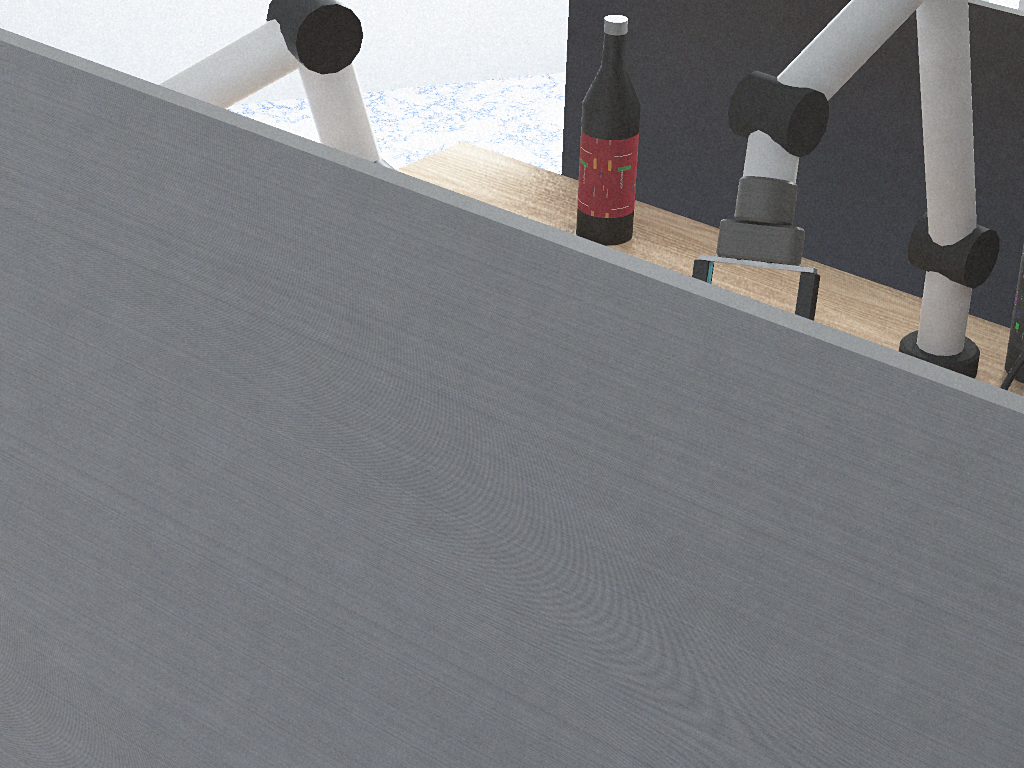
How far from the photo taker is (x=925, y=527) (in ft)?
4.562

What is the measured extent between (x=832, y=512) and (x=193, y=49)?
453.6cm

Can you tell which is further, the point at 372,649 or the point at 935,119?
the point at 935,119

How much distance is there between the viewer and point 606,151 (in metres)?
2.827

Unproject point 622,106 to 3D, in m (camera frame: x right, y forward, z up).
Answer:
(0.142, 2.804, 0.357)

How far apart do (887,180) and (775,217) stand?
33.30 inches

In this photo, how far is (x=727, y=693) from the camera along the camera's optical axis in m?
1.557

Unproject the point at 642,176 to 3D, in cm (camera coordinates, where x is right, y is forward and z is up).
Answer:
(20.0, 334.1, 31.8)

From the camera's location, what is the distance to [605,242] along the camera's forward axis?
2888 mm

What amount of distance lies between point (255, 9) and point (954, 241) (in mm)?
3570

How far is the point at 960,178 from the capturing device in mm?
2430

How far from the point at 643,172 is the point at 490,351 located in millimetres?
1786

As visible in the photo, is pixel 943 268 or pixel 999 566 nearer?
pixel 999 566

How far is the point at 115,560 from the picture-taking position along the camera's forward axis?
2.006 m

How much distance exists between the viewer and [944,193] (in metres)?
2.445

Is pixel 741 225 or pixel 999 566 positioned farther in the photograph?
pixel 741 225

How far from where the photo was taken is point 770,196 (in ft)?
7.401
